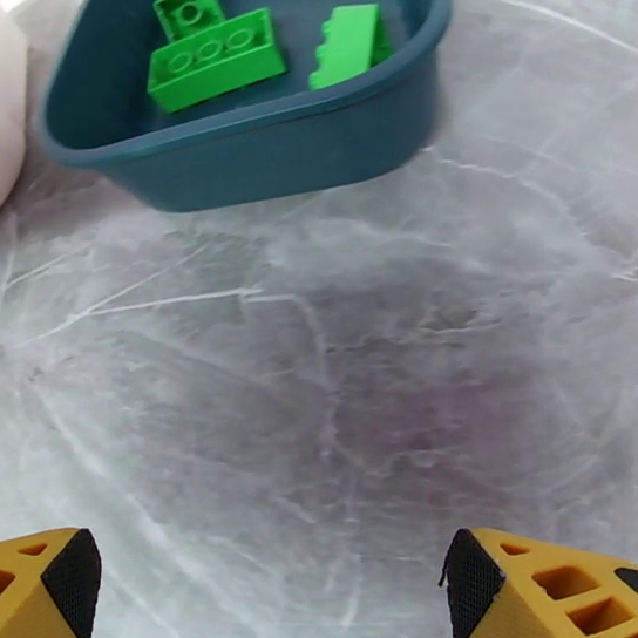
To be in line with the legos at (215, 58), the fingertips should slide 2.6 cm left.
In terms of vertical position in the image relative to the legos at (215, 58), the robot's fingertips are further down.
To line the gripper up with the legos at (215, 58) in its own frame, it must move 9.5 cm up.
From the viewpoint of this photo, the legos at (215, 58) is 20.6 cm away.
